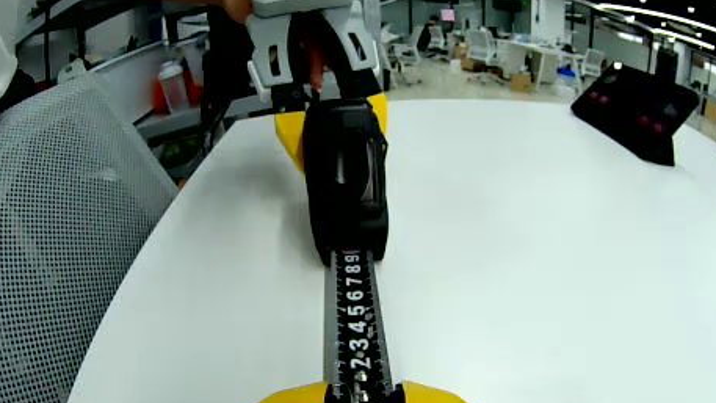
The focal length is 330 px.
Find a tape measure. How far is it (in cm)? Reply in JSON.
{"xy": [362, 375], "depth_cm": 11.4}
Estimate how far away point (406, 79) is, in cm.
379.9
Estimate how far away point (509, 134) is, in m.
0.386
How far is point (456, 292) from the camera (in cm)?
17.3
